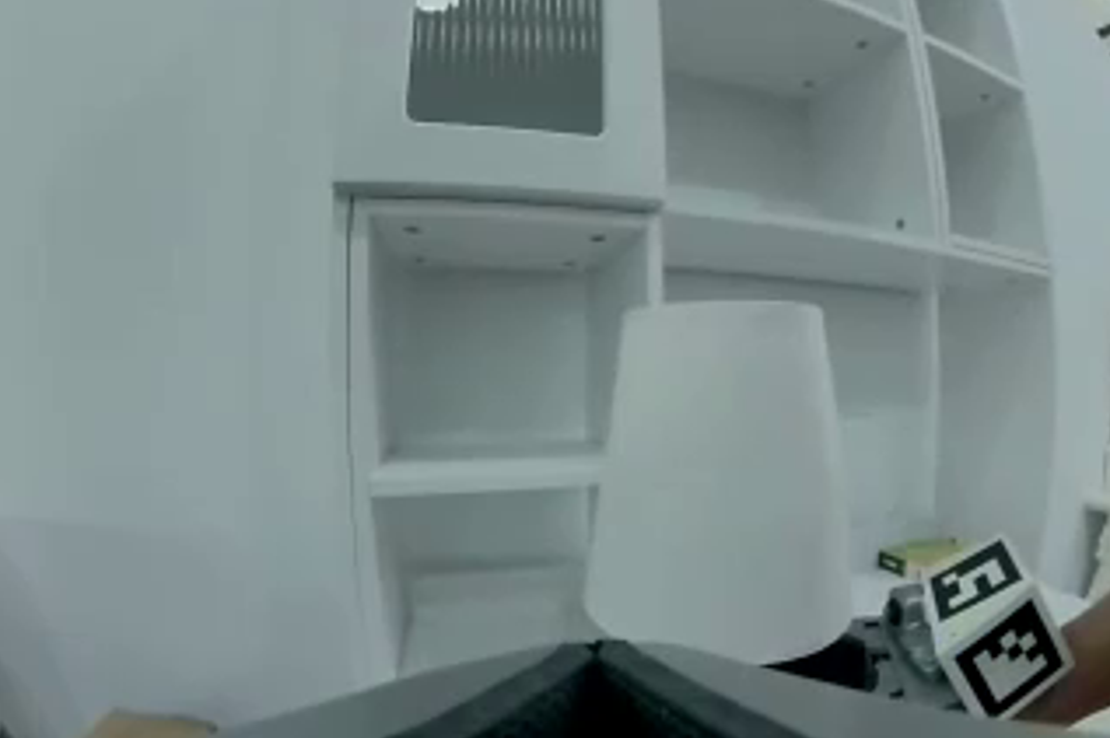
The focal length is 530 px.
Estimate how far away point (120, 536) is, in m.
0.444
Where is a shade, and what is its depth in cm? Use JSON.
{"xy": [719, 547], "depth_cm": 25.1}
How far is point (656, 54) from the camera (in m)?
0.458
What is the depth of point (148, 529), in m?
0.455
